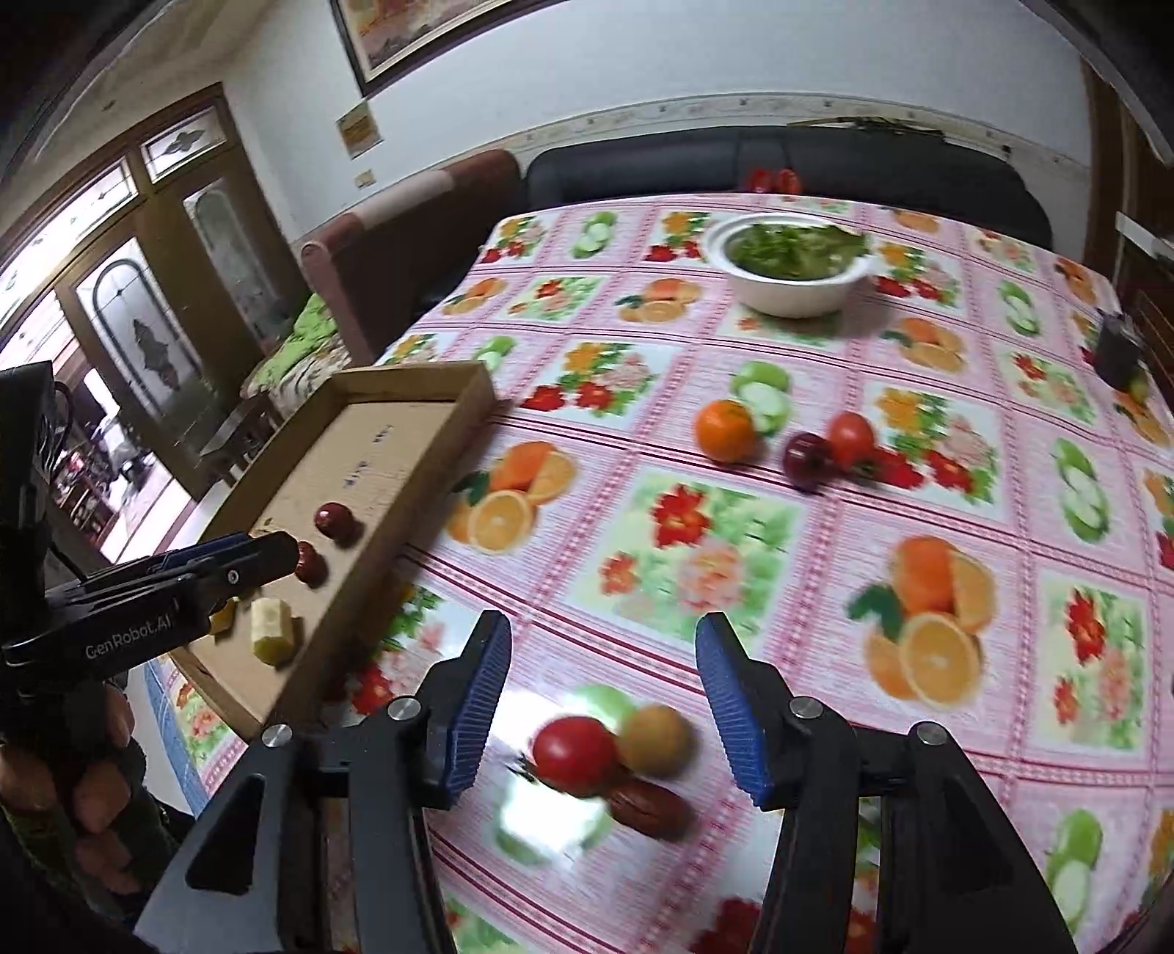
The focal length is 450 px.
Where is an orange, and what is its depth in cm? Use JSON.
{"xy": [723, 428], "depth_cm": 23.5}
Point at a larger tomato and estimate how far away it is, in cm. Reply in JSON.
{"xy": [577, 759], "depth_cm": 14.3}
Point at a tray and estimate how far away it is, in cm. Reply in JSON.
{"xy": [376, 442], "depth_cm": 34.3}
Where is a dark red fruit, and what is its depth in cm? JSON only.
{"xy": [808, 465], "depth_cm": 21.6}
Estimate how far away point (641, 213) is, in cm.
46.1
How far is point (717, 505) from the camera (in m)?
0.235
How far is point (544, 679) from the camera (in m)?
0.194
